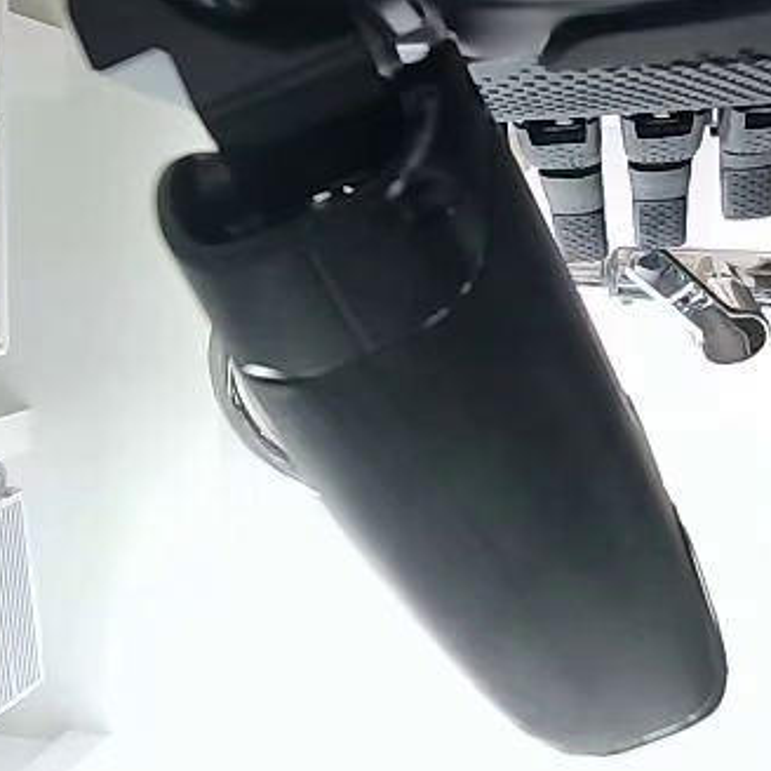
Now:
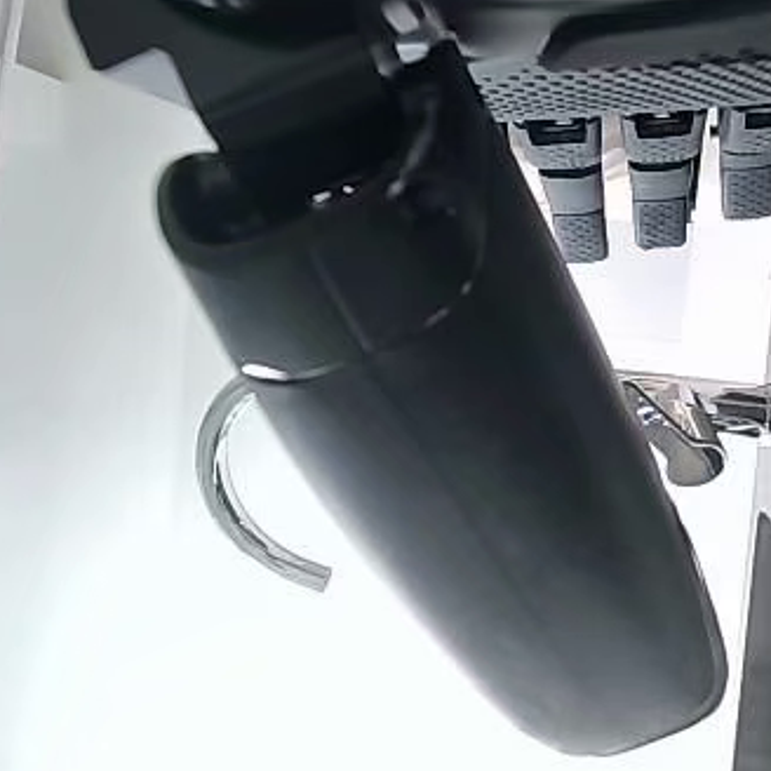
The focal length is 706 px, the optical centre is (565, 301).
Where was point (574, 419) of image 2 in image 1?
on the gripper
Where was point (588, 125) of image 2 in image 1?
on the gripper
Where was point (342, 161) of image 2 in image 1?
on the gripper
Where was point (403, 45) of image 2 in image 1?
on the gripper
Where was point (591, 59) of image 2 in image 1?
on the gripper
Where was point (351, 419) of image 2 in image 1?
on the gripper
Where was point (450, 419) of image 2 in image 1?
on the gripper
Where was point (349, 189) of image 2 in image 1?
on the gripper
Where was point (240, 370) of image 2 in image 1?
on the gripper
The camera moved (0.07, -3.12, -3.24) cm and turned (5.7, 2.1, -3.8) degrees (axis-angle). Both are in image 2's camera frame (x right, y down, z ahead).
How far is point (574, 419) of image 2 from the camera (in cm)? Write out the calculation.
In image 1: it moves with the camera, so can't triangulate
Estimated depth ≈ 7.0 cm
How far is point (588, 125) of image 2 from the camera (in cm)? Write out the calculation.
In image 1: it moves with the camera, so can't triangulate
Estimated depth ≈ 14.4 cm
